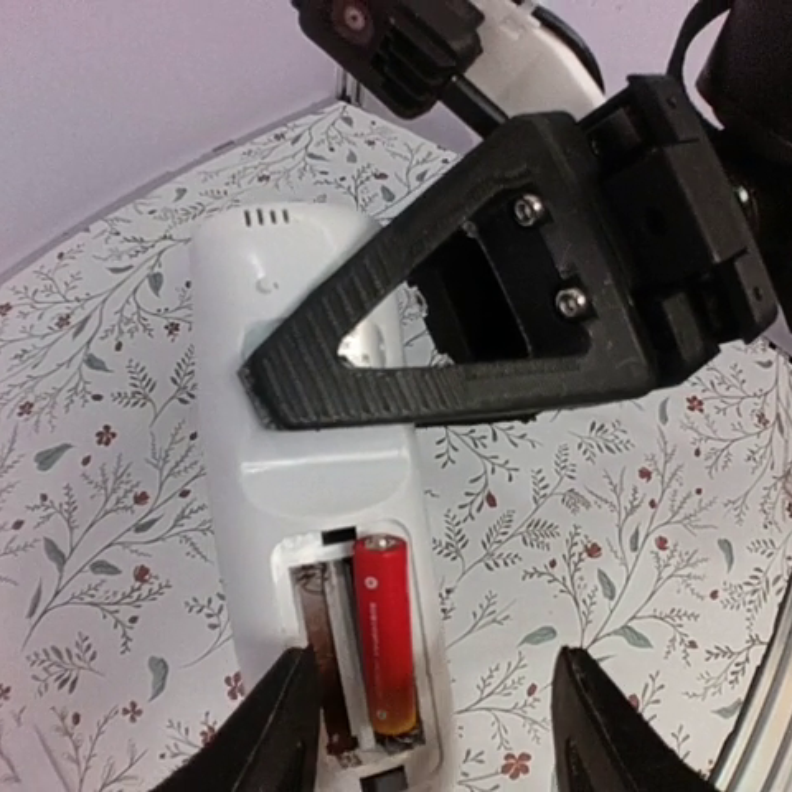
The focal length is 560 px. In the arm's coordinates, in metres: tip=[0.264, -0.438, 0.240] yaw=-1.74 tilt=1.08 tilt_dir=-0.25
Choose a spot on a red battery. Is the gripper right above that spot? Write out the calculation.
Red battery: pixel (381, 556)
Going straight down, the gripper lands at: (426, 686)
Gap right in the picture: about -0.011 m
Gap up in the picture: about 0.021 m
Picture right, in the arm's axes = (cos(yaw), sin(yaw)) = (cos(-1.74), sin(-1.74)) = (-0.168, -0.986)
Picture up, in the arm's axes = (-sin(yaw), cos(yaw)) = (0.986, -0.168)
Move = gap right * picture right + gap up * picture up = -0.011 * (-0.168, -0.986) + 0.021 * (0.986, -0.168) = (0.023, 0.007) m
Goal = tip + move = (0.264, -0.438) + (0.023, 0.007) = (0.287, -0.431) m
Distance to move = sqrt(0.023^2 + 0.007^2) = 0.024 m
Lined up (within 0.02 m)? 0.024 >= 0.02, so no
